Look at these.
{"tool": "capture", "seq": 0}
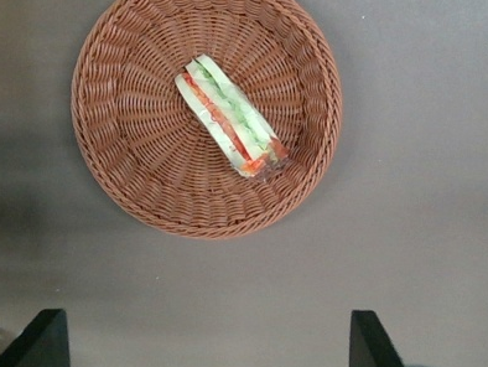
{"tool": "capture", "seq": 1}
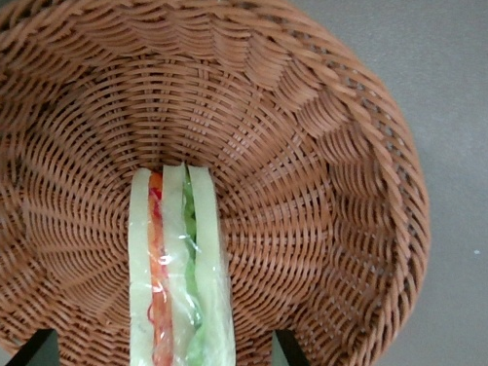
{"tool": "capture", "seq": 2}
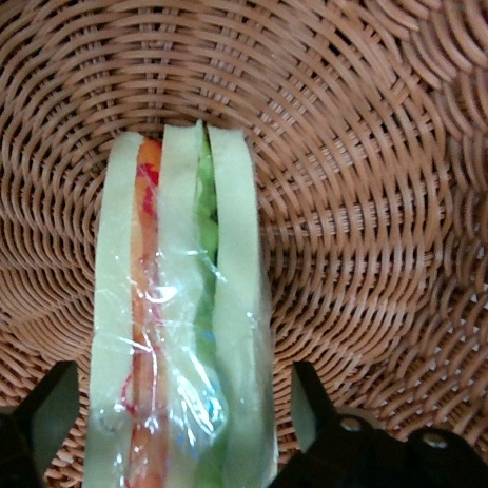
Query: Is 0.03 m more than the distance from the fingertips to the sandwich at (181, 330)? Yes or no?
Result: no
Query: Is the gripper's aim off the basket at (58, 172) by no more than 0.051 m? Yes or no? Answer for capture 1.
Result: no
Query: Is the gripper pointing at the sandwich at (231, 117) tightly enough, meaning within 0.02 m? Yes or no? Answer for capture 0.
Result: no
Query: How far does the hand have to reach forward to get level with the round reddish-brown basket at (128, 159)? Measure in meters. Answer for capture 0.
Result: 0.413 m
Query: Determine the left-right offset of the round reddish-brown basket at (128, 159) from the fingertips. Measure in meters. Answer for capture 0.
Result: left 0.129 m
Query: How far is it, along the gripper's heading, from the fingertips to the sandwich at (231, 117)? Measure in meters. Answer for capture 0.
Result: 0.327 m
